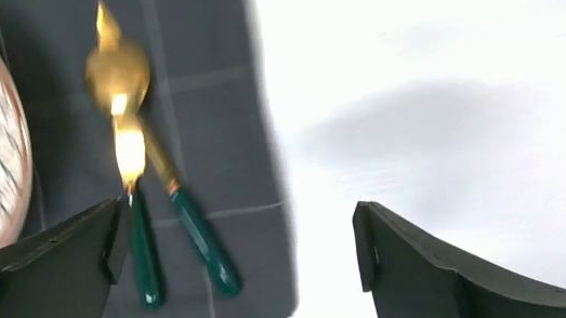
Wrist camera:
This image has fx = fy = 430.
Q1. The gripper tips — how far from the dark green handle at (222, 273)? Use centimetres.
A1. About 14.2 centimetres.

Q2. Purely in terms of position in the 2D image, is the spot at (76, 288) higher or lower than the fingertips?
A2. Lower.

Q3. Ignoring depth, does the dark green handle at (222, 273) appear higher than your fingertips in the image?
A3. No.

